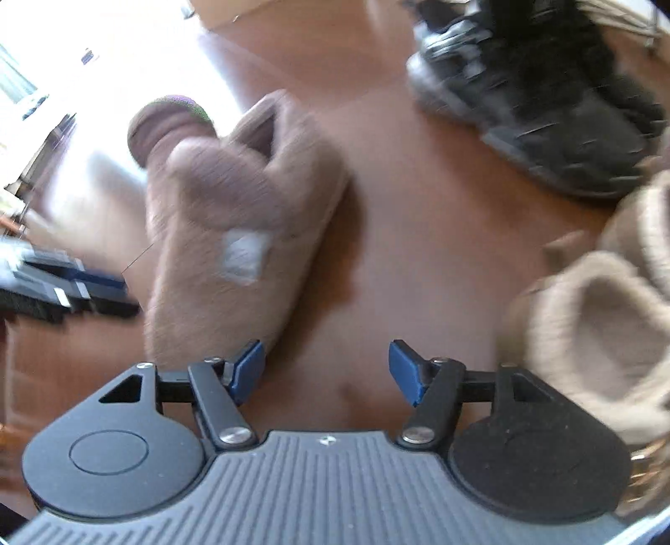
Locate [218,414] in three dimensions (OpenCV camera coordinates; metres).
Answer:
(-0.030, 0.033, 0.068)

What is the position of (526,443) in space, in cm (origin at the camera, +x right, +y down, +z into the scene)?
(4.2, 3.6, 5.3)

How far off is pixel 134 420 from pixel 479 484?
77 millimetres

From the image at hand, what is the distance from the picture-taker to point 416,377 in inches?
3.64

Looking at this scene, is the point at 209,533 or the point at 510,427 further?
the point at 510,427

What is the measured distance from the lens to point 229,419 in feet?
0.218

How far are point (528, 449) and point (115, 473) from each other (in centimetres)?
8.7

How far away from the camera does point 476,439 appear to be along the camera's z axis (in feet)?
0.186

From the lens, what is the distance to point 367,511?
43mm

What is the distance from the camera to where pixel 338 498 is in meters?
0.046

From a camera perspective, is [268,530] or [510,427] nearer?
[268,530]

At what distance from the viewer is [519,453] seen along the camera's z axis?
5.0cm

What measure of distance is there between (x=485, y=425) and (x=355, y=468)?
0.032m

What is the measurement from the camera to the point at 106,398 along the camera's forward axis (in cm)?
6.7

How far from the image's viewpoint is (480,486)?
44 millimetres

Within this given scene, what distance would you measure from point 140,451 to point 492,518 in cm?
7.1

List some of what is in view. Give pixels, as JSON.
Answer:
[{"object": "black sneakers", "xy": [544, 105]}, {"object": "tan slipper", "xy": [235, 226]}]
